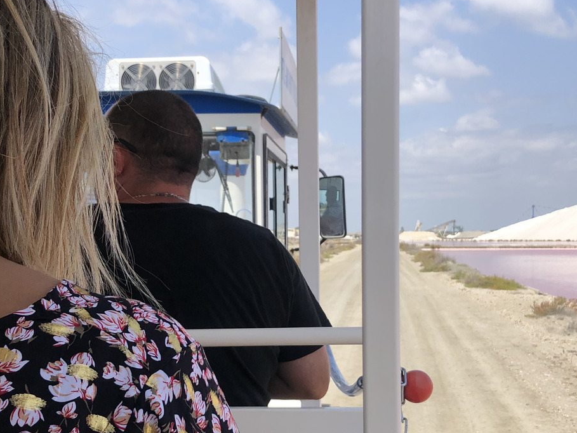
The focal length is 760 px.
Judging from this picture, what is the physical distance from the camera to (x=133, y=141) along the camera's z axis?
7.67 ft

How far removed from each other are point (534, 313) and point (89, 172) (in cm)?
2158

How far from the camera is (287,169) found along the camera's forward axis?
710cm

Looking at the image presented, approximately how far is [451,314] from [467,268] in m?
21.7

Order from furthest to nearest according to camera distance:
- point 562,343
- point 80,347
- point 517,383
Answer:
point 562,343 → point 517,383 → point 80,347

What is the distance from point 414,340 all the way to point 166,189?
13486 mm

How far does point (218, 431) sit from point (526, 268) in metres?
46.0

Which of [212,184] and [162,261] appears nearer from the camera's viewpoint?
[162,261]

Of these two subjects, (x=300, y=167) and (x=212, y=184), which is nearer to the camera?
(x=300, y=167)

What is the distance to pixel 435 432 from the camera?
8330 mm

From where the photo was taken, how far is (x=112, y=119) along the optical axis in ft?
7.83

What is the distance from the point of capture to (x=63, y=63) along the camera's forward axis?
95cm

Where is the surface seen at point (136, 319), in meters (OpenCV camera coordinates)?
(-0.16, 0.11, 0.81)

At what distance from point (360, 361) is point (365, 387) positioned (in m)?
12.6

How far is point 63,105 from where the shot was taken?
930mm

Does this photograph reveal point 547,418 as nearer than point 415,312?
Yes

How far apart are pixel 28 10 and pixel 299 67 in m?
2.30

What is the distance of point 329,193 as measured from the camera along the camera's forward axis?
3561mm

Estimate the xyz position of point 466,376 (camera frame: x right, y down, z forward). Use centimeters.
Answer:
(280, 253, 1174)

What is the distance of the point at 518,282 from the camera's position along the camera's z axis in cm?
3320

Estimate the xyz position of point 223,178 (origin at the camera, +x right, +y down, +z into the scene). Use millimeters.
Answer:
(-482, -278, 5733)

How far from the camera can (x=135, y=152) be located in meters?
2.33

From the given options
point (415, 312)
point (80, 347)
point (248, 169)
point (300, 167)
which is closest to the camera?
point (80, 347)
